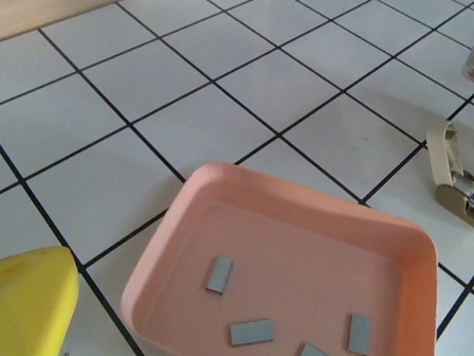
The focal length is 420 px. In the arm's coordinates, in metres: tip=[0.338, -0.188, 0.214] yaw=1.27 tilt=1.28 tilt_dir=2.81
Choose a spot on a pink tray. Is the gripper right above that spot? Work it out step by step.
Pink tray: pixel (318, 257)
Going straight down, the gripper lands: below the picture
Gap right in the picture ≈ 0.052 m
Gap up in the picture ≈ 0.113 m
Picture right, in the arm's axes = (cos(yaw), sin(yaw)) = (cos(1.27), sin(1.27)) = (0.296, 0.955)
Picture up, in the arm's axes = (-sin(yaw), cos(yaw)) = (-0.955, 0.296)
Move = gap right × picture right + gap up × picture up = 0.052 × (0.296, 0.955) + 0.113 × (-0.955, 0.296) = (-0.093, 0.083) m
Target = tip + move = (0.338, -0.188) + (-0.093, 0.083) = (0.245, -0.105) m
Length of the move = √((-0.093)² + 0.083²) = 0.125 m
Lined up (within 0.02 m)? 0.125 ≥ 0.02, so no
